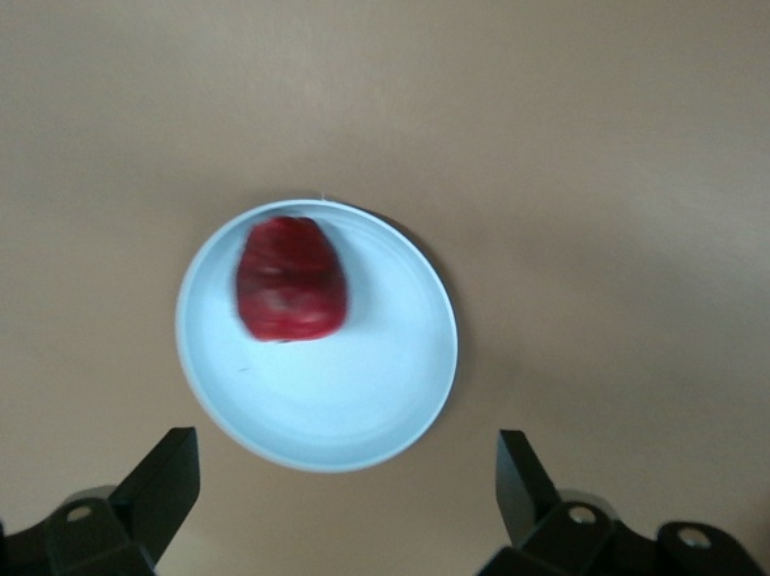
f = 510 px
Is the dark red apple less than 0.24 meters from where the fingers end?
Yep
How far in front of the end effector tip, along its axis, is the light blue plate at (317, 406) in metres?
Around 0.208 meters
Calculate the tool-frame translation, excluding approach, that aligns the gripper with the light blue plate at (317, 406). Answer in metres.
Left by 0.036 meters / down by 0.059 meters
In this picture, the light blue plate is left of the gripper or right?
Left
